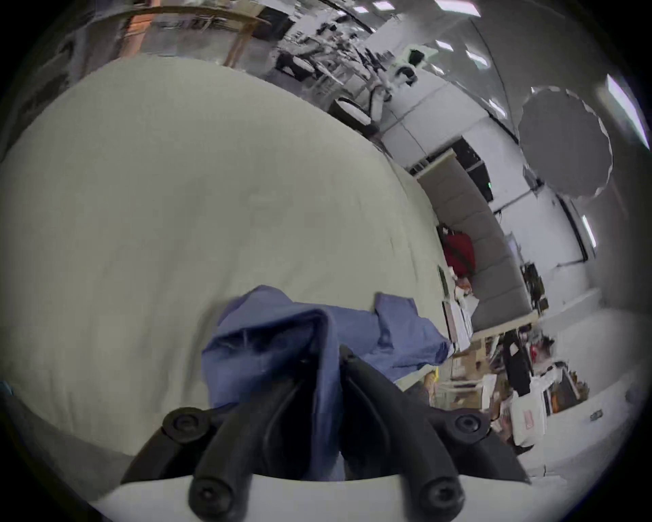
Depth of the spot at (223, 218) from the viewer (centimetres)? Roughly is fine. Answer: 26 centimetres
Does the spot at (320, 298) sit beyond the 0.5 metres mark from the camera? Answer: no
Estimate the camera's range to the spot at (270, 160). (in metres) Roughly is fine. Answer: 0.38 metres
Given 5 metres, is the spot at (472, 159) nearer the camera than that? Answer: yes
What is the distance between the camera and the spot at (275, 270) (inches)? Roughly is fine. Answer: 11 inches
